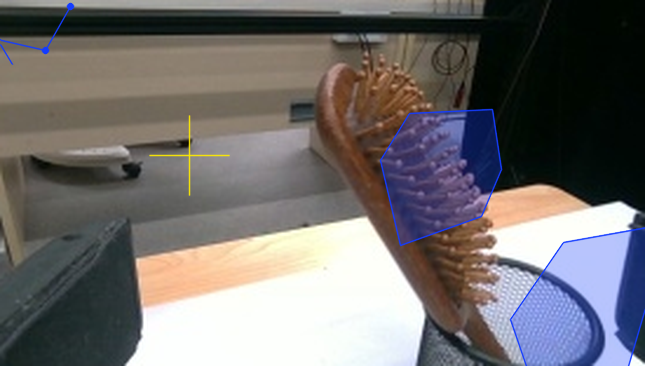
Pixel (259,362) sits 0.34 m from the camera.
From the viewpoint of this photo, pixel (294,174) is 2.05 m away.
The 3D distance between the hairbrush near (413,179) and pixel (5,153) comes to 1.35 m.
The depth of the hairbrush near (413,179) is 0.20 m.
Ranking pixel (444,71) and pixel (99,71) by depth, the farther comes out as pixel (444,71).
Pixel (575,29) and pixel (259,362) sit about 1.37 m from each other.
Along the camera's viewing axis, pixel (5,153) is 1.27 m out.
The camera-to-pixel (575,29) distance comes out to 1.38 m.
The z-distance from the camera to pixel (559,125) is 1.51 m.
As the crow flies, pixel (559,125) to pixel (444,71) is 0.41 m.
